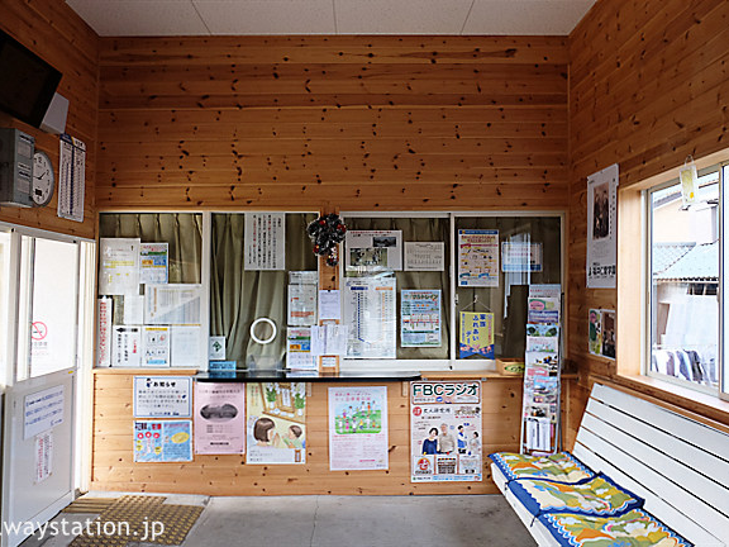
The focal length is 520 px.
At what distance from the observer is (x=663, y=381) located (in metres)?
3.07

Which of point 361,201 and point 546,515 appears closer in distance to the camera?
point 546,515

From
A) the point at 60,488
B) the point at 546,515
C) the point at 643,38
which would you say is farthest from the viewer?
the point at 60,488

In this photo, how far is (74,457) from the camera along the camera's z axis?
3.81m

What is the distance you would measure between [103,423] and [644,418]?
373 centimetres

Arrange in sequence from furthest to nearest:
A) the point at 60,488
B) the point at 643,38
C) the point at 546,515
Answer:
the point at 60,488, the point at 643,38, the point at 546,515

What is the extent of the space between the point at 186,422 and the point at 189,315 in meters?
0.80

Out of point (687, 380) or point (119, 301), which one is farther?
point (119, 301)

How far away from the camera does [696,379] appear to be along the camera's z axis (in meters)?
2.79

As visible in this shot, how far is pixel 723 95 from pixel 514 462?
2315mm

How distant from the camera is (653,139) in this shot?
2.97m

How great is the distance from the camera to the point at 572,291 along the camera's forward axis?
3992 mm

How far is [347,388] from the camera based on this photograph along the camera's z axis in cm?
396

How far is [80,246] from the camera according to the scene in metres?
3.96

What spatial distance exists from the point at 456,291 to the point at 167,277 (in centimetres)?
224

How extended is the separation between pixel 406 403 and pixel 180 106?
2.89 meters

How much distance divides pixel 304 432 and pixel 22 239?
90.3 inches

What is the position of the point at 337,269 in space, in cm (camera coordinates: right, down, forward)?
(-21, -3, 404)

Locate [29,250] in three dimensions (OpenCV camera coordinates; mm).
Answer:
(-2112, -147, 3309)

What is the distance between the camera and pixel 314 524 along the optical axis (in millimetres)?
3464

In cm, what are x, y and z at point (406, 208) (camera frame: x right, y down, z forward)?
(33, -50, 405)

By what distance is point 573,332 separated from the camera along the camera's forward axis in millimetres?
3965

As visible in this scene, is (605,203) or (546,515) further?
(605,203)
